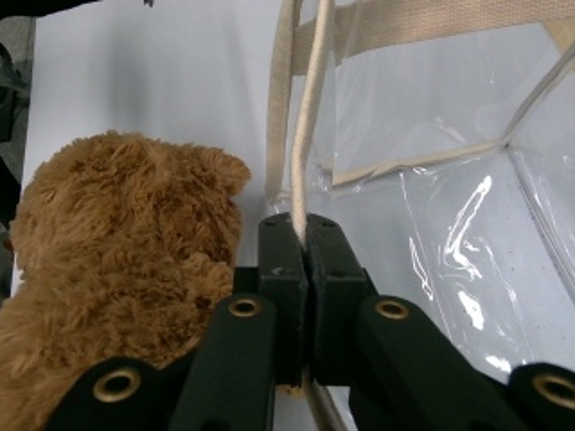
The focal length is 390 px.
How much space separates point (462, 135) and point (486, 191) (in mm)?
55

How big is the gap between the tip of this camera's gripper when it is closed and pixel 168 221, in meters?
0.106

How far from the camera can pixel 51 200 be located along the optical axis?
0.644 feet

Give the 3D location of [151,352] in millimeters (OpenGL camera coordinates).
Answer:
(-51, -52, -143)

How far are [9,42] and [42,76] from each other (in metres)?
1.296

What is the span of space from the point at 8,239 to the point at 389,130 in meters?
0.418

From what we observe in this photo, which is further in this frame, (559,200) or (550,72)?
(550,72)

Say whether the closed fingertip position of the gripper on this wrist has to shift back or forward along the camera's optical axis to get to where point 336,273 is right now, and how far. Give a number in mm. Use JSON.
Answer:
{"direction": "back", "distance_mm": 35}

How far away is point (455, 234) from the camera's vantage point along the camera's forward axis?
306 mm

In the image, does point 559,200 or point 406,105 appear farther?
point 406,105

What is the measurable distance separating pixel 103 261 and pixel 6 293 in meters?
0.286

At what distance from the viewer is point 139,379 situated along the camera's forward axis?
0.055m

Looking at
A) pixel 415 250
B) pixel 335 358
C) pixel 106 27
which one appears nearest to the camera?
pixel 335 358

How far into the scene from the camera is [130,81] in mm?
377

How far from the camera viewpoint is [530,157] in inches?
13.12

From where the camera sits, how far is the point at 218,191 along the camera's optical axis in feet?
0.758

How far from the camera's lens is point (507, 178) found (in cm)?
32.5

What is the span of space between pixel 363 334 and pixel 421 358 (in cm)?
1.2

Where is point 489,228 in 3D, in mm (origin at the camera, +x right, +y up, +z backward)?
(152, -10, -307)

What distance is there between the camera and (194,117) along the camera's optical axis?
358 mm

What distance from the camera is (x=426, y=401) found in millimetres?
52

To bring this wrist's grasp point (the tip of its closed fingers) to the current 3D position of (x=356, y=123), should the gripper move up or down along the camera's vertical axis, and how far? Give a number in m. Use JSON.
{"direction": "up", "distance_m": 0.088}

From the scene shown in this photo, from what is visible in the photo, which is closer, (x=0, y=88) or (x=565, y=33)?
(x=0, y=88)

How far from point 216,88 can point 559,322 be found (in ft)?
1.087

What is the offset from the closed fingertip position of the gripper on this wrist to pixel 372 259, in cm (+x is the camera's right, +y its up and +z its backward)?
(6.3, -2.6, -18.6)

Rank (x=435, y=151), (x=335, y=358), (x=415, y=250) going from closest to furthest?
(x=335, y=358), (x=415, y=250), (x=435, y=151)

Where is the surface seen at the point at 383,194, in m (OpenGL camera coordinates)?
(0.077, 0.017, -0.322)
